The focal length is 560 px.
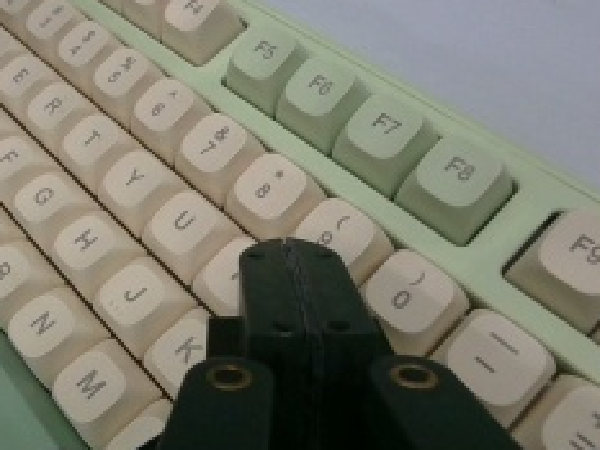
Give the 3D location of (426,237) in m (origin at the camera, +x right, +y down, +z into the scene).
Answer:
(0.026, 0.003, 0.122)

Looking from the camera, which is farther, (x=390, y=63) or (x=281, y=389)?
(x=390, y=63)

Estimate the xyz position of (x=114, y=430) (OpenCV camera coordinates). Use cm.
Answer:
(-3.6, 4.0, 10.4)

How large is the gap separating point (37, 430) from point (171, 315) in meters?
0.04

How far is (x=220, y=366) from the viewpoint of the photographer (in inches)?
2.63

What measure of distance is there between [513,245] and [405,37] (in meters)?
0.10

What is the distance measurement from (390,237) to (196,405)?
0.239 feet

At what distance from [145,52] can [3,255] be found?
7.1 centimetres

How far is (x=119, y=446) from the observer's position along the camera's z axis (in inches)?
3.96

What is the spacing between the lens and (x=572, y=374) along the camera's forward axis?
107 mm

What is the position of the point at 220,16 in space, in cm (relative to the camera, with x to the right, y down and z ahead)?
(-2.2, -5.7, 15.4)

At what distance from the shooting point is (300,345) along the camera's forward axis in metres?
0.07

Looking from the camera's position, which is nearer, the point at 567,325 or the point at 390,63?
the point at 567,325

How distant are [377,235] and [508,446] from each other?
6.3cm

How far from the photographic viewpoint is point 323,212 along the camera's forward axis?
120 mm

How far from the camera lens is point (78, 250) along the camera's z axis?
0.409 feet

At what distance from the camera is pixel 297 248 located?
112 millimetres

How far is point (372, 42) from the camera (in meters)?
0.20

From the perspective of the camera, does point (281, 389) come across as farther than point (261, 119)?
No

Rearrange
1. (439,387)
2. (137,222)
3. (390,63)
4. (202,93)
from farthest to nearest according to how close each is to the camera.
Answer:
(390,63), (202,93), (137,222), (439,387)

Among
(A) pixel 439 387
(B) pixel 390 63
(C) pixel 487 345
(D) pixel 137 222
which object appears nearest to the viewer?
(A) pixel 439 387

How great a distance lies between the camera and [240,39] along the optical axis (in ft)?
0.52

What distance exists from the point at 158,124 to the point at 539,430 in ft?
0.34
